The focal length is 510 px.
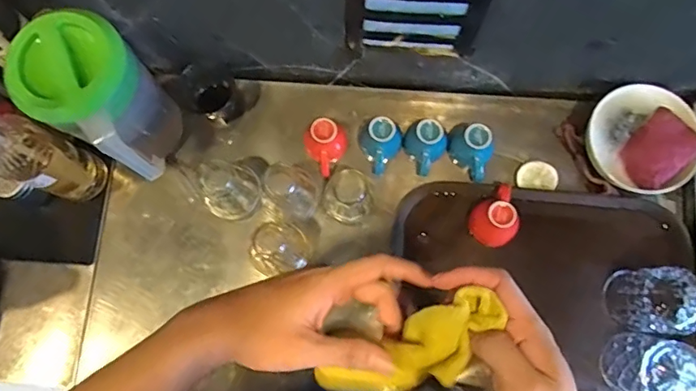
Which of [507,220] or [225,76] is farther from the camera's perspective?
[225,76]

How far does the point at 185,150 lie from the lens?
74.5 centimetres

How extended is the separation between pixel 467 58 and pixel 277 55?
0.258 m

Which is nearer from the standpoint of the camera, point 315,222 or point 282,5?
point 282,5

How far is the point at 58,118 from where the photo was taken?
0.549 m

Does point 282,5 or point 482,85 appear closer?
point 282,5

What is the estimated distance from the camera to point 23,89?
539 millimetres

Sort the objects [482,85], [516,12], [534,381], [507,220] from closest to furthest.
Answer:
[534,381], [516,12], [507,220], [482,85]

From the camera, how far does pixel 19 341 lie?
2.306 feet

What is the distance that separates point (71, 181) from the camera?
2.258 feet

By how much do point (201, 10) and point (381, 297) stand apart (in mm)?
421

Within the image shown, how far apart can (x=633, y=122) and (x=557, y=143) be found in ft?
0.327

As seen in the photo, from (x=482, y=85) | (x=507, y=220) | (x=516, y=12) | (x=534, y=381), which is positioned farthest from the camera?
(x=482, y=85)

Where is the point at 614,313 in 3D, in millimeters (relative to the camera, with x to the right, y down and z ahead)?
(359, 159, 688)

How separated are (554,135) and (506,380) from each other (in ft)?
1.663

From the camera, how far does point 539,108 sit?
782mm

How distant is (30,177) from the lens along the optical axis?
611 mm

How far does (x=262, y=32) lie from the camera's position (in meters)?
0.645

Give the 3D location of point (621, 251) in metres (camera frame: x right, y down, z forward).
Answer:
(0.378, 0.078, 0.706)

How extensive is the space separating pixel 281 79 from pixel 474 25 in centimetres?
29.4

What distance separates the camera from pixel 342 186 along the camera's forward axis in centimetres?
66.2

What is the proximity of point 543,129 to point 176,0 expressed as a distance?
0.529m

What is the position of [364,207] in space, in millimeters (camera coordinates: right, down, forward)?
(23, 16, 695)
